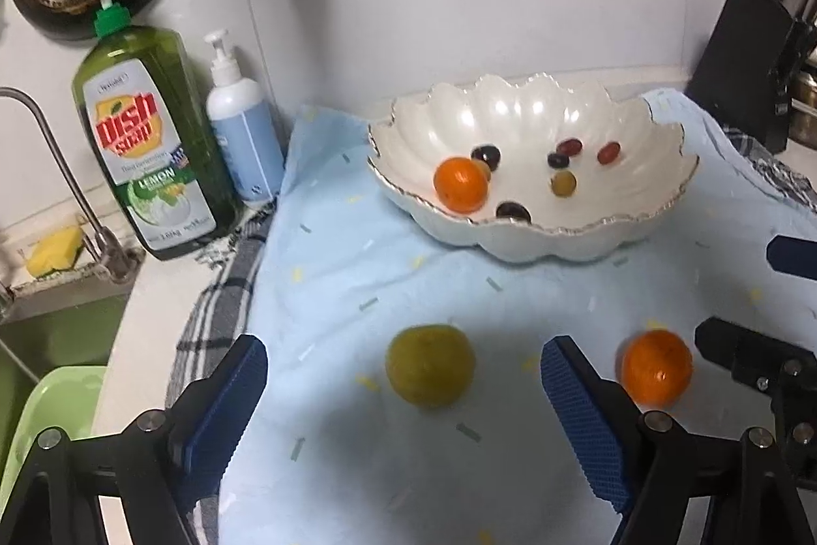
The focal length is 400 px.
(1) How wide is the round yellow-green fruit @ x=431, y=360, so I know how far to open the claw (cm)?
Solution: 4.6
(2) Estimate the distance between the camera and the dark round fruit @ x=489, y=154. Report lengths in cm.
Solution: 37.1
(3) Figure out whether the green dish soap bottle @ x=137, y=101 or the orange fruit @ x=655, y=363 is nearer the camera.
Solution: orange fruit
